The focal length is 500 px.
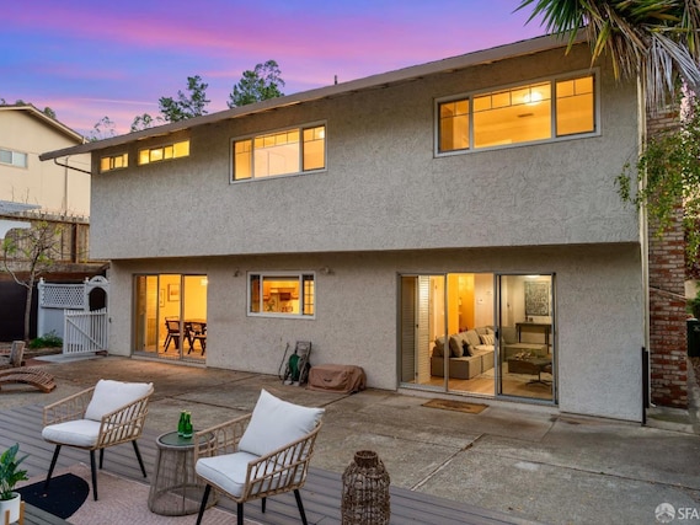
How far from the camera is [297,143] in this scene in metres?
10.7

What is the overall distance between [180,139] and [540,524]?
11486mm

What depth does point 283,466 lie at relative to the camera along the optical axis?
4.05 metres

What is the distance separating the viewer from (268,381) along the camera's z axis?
1117 centimetres

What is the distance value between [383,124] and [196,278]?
722 centimetres

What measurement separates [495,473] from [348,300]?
18.4 ft

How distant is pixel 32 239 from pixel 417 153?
13.7 metres

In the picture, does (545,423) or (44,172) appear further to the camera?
(44,172)

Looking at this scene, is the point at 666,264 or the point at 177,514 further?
the point at 666,264

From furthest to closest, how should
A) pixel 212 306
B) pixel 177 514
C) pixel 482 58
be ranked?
1. pixel 212 306
2. pixel 482 58
3. pixel 177 514

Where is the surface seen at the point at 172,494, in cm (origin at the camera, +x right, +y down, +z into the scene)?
(-166, 218, 466)

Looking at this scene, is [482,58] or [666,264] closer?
[482,58]

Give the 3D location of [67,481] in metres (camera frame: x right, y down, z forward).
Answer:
(-2.99, 2.31, 5.24)

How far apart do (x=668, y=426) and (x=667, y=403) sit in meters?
1.32

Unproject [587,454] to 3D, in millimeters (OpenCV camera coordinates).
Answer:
(3023, 2444, 6391)

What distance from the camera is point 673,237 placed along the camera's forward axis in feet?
29.9

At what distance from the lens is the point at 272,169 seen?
431 inches

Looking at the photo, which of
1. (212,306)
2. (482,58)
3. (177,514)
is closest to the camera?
(177,514)

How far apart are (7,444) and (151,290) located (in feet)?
27.0

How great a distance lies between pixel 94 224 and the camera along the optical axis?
561 inches

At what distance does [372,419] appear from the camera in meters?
7.99

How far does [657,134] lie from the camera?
809 centimetres

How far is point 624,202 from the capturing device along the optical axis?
7.23 meters
